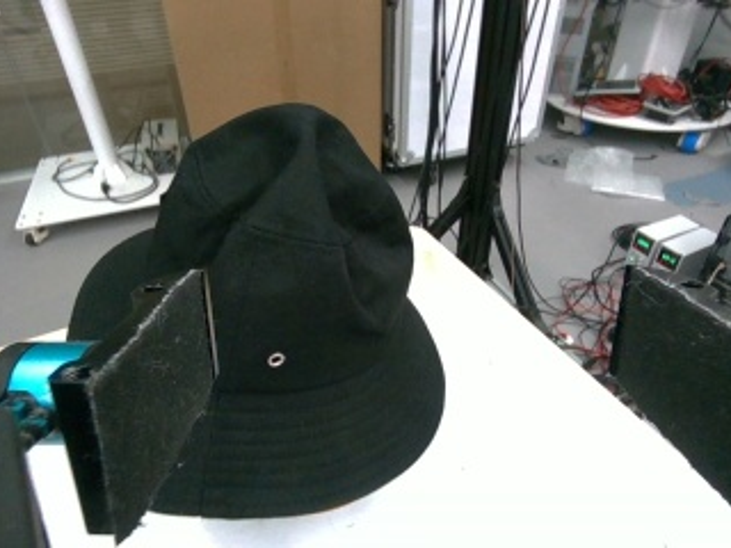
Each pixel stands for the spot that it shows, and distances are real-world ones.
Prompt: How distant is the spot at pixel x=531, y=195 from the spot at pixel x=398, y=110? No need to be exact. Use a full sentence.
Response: The segment joining the spot at pixel x=398, y=110 and the spot at pixel x=531, y=195 has a length of 0.7 metres.

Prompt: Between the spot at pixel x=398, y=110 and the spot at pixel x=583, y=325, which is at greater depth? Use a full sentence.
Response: Looking at the spot at pixel x=398, y=110 and the spot at pixel x=583, y=325, the one further back is the spot at pixel x=398, y=110.

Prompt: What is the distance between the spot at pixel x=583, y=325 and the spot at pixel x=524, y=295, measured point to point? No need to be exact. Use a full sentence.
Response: Between the spot at pixel x=583, y=325 and the spot at pixel x=524, y=295, the distance is 0.2 metres.

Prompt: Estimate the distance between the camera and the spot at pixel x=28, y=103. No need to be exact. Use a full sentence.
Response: In camera coordinates, the spot at pixel x=28, y=103 has a depth of 2.2 metres.

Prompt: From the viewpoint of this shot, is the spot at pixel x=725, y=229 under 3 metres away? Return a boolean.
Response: True

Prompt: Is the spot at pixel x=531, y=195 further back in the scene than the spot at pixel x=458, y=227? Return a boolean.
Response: True

